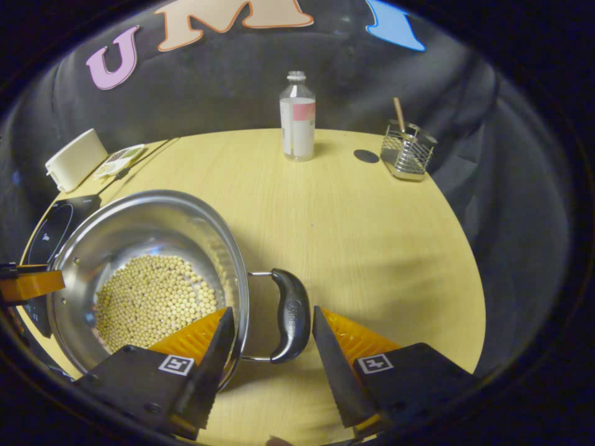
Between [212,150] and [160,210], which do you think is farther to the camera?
[212,150]

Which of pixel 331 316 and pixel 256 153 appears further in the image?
pixel 256 153

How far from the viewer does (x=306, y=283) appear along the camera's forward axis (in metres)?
0.209

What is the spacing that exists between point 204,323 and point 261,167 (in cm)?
31.4

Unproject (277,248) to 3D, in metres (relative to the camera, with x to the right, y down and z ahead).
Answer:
(-0.024, 0.035, 0.240)

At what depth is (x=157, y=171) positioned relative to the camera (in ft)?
1.187

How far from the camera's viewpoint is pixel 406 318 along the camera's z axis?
7.02 inches

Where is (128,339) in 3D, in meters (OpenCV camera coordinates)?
(-0.195, 0.160, 0.130)

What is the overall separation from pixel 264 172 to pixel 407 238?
263 millimetres

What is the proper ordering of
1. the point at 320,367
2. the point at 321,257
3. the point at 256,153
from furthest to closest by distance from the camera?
the point at 256,153 → the point at 321,257 → the point at 320,367

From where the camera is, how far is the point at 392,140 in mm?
333

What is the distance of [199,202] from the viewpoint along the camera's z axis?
0.171 meters

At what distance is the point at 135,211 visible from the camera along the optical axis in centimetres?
18.1

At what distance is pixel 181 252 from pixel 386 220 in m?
0.283

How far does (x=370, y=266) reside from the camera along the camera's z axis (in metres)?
0.224

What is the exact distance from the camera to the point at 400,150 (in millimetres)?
299

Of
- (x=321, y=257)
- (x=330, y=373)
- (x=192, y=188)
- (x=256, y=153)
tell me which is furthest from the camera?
(x=256, y=153)

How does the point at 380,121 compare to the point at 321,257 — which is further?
the point at 380,121

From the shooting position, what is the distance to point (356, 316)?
7.22 inches

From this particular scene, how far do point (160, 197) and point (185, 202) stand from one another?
0.125 feet

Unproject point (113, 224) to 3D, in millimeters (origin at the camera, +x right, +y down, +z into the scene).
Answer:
(-237, 0, 178)

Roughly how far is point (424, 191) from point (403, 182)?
0.047m

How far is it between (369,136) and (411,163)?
0.208 m
